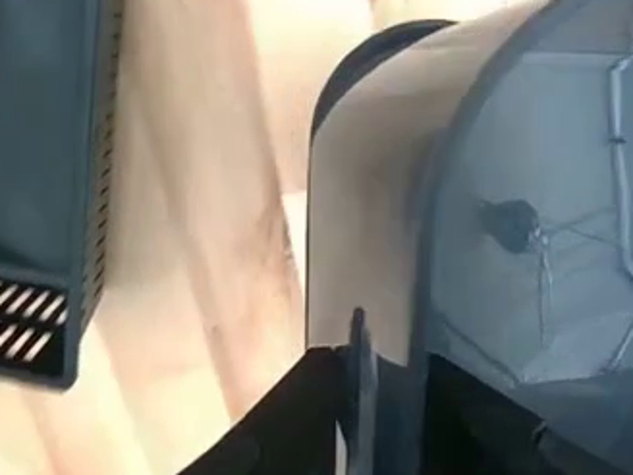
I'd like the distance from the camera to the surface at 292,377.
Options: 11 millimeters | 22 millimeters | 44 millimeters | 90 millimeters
90 millimeters
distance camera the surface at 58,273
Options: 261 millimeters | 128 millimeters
261 millimeters
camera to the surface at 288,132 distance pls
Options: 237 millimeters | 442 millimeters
237 millimeters
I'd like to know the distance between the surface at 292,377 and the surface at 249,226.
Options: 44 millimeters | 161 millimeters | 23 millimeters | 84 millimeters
161 millimeters
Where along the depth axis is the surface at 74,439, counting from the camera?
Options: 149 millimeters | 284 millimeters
284 millimeters
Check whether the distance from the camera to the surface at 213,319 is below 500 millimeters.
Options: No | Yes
Yes
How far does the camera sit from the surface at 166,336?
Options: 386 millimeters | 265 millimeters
265 millimeters
